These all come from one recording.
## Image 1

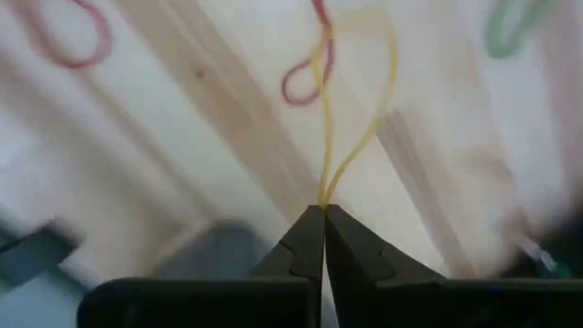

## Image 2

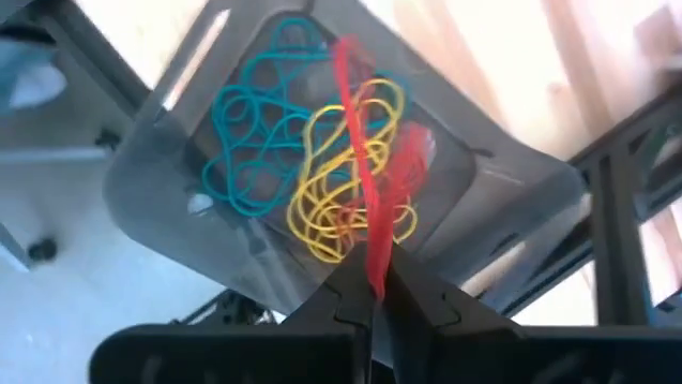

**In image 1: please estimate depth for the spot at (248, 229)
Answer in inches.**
About 9.0 inches from the camera.

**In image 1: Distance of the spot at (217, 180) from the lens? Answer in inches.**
8.3 inches from the camera.

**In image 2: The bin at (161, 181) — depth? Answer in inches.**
Its depth is about 8.5 inches.

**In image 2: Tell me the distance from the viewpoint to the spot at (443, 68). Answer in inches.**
I'd estimate 9.0 inches.

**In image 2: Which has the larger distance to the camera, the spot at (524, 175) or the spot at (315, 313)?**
The spot at (524, 175) lies farther out.

